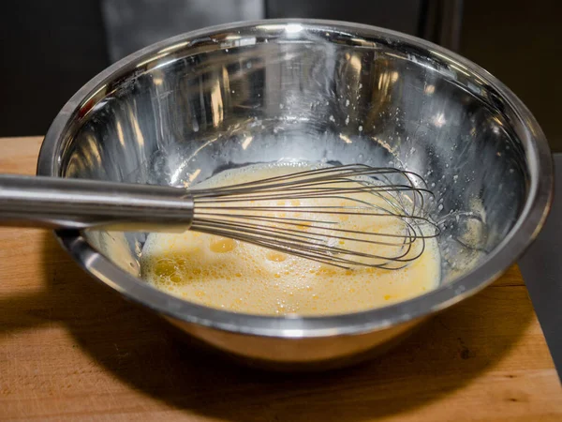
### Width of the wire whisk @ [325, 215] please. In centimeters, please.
Approx. 6.4 cm.

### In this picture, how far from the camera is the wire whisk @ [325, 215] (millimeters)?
Approx. 619 mm.

